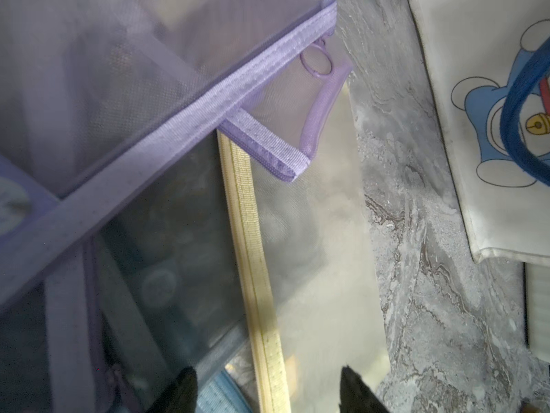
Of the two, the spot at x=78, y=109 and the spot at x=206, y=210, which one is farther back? The spot at x=206, y=210.
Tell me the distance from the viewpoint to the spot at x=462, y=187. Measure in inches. 10 inches.
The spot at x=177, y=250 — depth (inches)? 4 inches.
